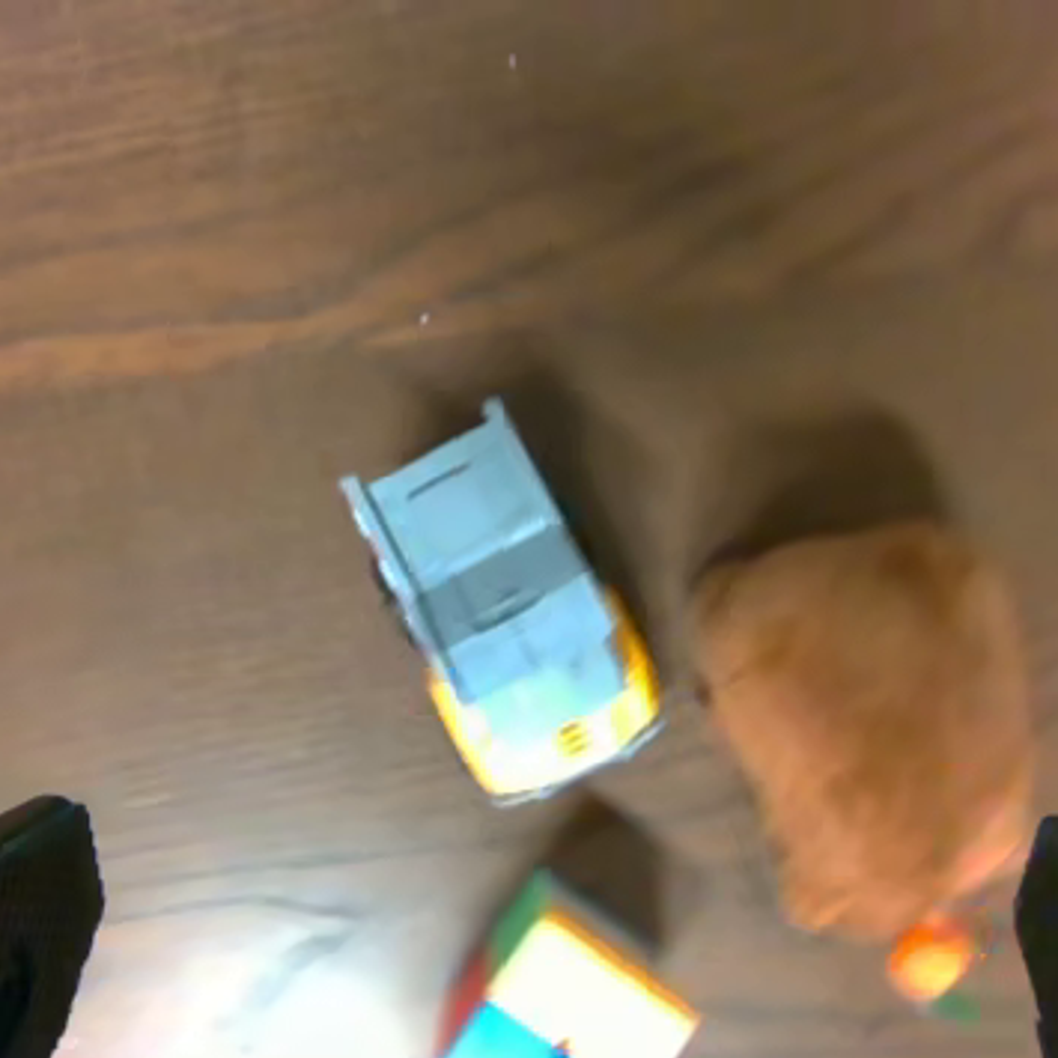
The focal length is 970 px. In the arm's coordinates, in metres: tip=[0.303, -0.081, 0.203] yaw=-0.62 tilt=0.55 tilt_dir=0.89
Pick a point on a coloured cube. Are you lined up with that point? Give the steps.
Coloured cube: pixel (567, 999)
Where the gripper would land: (525, 745)
Offset right in the image ≈ 0.012 m
Offset up in the image ≈ -0.068 m
Image right, in the arm's axes = (cos(yaw), sin(yaw)) = (cos(-0.62), sin(-0.62)) = (0.814, -0.581)
Image up, in the arm's axes = (-sin(yaw), cos(yaw)) = (0.581, 0.814)
Move = offset right × image right + offset up × image up = 0.012 × (0.814, -0.581) + (-0.068) × (0.581, 0.814) = (-0.030, -0.062) m
Goal = tip + move = (0.303, -0.081) + (-0.030, -0.062) = (0.273, -0.143) m
Length of the move = √((-0.030)² + (-0.062)²) = 0.069 m
Lined up (within 0.02 m)? 0.069 ≥ 0.02, so no
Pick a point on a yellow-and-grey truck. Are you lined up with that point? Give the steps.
Yellow-and-grey truck: pixel (502, 612)
Where the gripper would land: (525, 745)
Offset right in the image ≈ -0.006 m
Offset up in the image ≈ 0.033 m
Image right, in the arm's axes = (cos(yaw), sin(yaw)) = (cos(-0.62), sin(-0.62)) = (0.814, -0.581)
Image up, in the arm's axes = (-sin(yaw), cos(yaw)) = (0.581, 0.814)
Move = offset right × image right + offset up × image up = -0.006 × (0.814, -0.581) + 0.033 × (0.581, 0.814) = (0.014, 0.030) m
Goal = tip + move = (0.303, -0.081) + (0.014, 0.030) = (0.317, -0.051) m
Length of the move = √(0.014² + 0.030²) = 0.033 m
Lined up (within 0.02 m)? 0.033 ≥ 0.02, so no
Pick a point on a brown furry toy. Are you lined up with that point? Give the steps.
Brown furry toy: pixel (874, 716)
Where the gripper would land: (525, 745)
Offset right in the image ≈ 0.086 m
Offset up in the image ≈ 0.007 m
Image right, in the arm's axes = (cos(yaw), sin(yaw)) = (cos(-0.62), sin(-0.62)) = (0.814, -0.581)
Image up, in the arm's axes = (-sin(yaw), cos(yaw)) = (0.581, 0.814)
Move = offset right × image right + offset up × image up = 0.086 × (0.814, -0.581) + 0.007 × (0.581, 0.814) = (0.074, -0.044) m
Goal = tip + move = (0.303, -0.081) + (0.074, -0.044) = (0.377, -0.125) m
Length of the move = √(0.074² + (-0.044)²) = 0.086 m
Lined up (within 0.02 m)? 0.086 ≥ 0.02, so no
